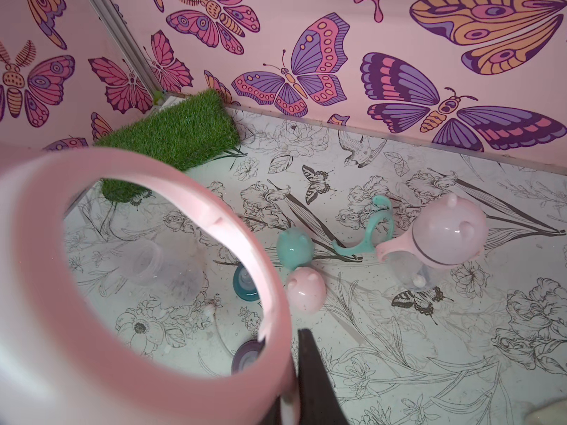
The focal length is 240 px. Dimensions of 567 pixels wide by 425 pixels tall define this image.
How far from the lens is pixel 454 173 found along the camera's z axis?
474 millimetres

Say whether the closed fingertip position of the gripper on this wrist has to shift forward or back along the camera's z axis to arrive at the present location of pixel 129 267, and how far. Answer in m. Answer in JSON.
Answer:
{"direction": "forward", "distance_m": 0.232}

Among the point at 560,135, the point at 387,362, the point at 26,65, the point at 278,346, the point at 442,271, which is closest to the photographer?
the point at 278,346

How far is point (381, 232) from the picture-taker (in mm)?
440

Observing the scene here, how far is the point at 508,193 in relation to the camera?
439 mm

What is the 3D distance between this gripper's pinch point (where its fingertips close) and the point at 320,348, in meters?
0.314

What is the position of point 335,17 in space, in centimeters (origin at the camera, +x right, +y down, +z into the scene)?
(9.5, -33.3, 42.9)

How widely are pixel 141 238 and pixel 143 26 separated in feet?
1.666

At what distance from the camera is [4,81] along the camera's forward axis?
1.580 ft

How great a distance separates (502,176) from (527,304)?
22.6cm

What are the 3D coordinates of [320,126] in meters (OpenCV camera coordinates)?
(0.093, -0.197, 0.584)

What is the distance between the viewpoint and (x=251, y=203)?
0.509 meters

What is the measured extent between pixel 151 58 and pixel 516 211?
0.936 metres

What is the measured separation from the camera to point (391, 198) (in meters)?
0.467

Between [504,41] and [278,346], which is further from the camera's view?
[504,41]

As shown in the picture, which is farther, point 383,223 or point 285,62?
point 285,62

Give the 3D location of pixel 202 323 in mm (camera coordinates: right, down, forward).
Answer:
(-137, 176, 411)

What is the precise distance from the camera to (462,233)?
0.784ft

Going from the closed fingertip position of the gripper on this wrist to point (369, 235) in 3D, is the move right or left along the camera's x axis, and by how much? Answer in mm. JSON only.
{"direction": "right", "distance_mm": 137}

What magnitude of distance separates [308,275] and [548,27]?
0.486m

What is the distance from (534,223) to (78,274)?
2.827ft

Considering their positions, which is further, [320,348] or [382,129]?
[382,129]

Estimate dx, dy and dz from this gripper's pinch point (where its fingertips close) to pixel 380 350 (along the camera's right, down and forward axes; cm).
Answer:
(14.3, 14.2, 26.0)

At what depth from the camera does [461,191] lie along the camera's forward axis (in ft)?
1.486

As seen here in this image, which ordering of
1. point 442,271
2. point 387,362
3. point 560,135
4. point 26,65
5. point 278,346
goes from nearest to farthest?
point 278,346, point 387,362, point 442,271, point 560,135, point 26,65

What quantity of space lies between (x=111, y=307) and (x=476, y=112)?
0.774 meters

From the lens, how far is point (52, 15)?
0.517 metres
